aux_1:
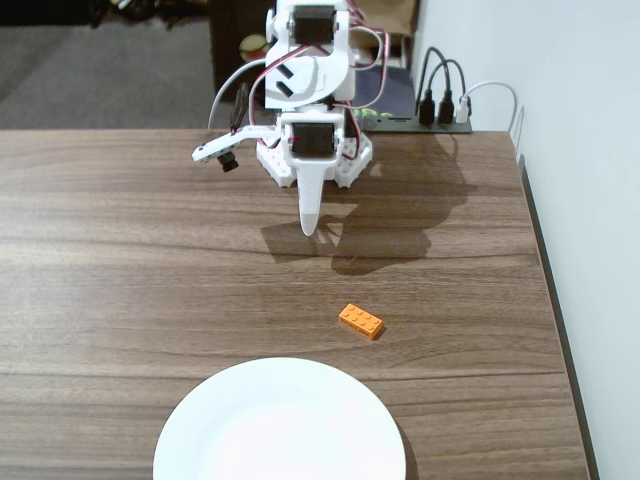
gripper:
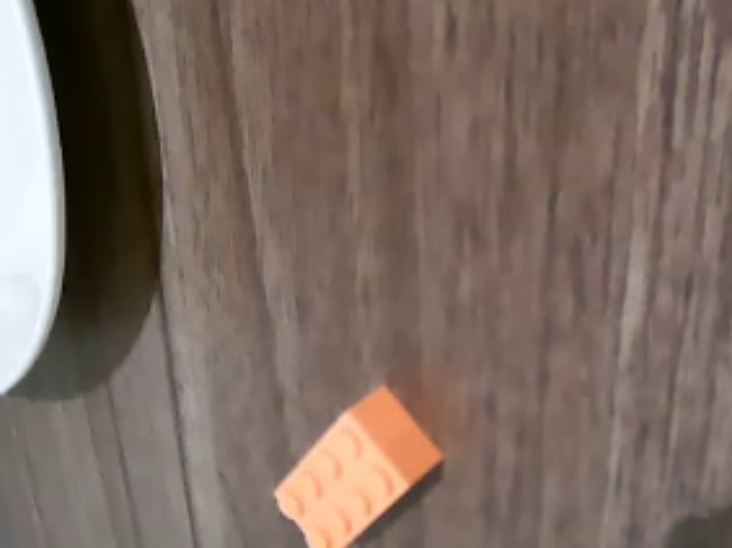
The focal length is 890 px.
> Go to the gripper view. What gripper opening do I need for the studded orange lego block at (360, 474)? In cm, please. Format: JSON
{"estimate_cm": 1.7}
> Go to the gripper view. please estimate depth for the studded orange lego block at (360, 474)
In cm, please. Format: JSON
{"estimate_cm": 14.5}
